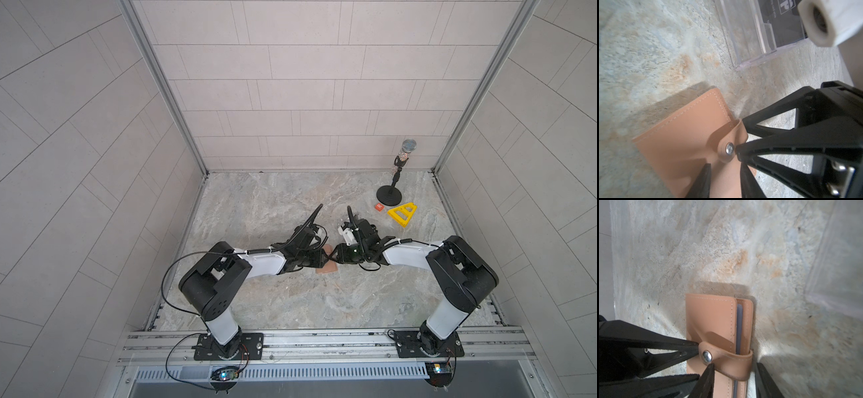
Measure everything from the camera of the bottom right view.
distance from camera to the lilac card at (739, 320)? Round it.

9 centimetres

the depth at the spot at pixel (634, 234)? Round it.

27 centimetres

Seen from the camera, which is farther off, the spot at pixel (796, 252) or the spot at pixel (644, 339)?

the spot at pixel (644, 339)

What distance is the spot at pixel (783, 225) from the camera at? Round it.

8 centimetres

